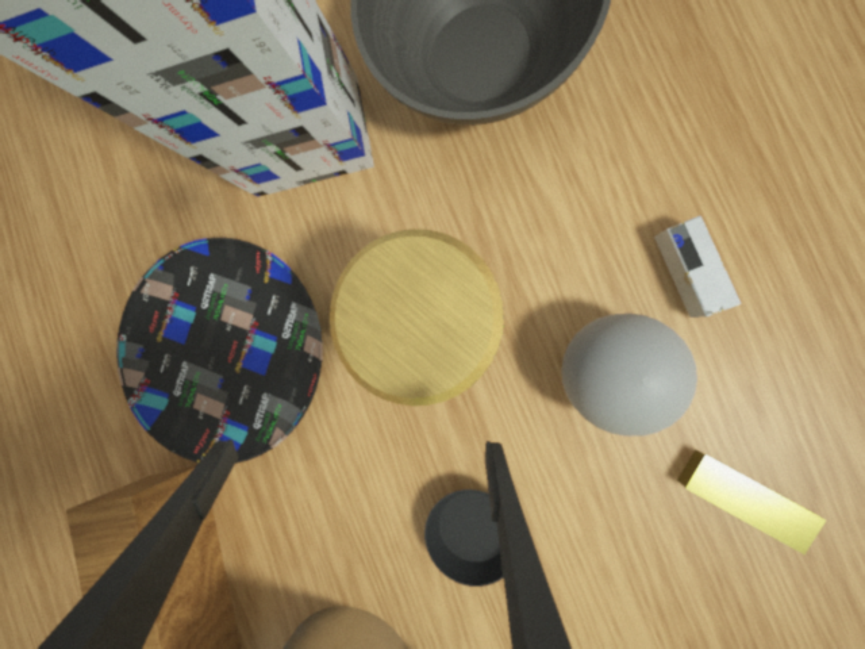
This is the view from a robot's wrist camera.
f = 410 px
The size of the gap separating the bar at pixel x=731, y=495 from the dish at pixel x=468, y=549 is 100 mm.
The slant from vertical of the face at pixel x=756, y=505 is 90 degrees.
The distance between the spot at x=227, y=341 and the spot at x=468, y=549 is 219 mm.
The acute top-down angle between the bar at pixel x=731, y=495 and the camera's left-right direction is 29 degrees.
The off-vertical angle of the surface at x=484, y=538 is 90 degrees.
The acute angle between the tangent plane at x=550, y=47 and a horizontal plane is 47 degrees.
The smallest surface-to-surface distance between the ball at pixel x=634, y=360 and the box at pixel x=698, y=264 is 25 mm.
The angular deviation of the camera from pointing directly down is 9 degrees.
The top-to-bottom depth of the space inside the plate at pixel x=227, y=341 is 10 mm.
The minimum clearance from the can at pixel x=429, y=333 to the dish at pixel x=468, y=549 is 67 mm.
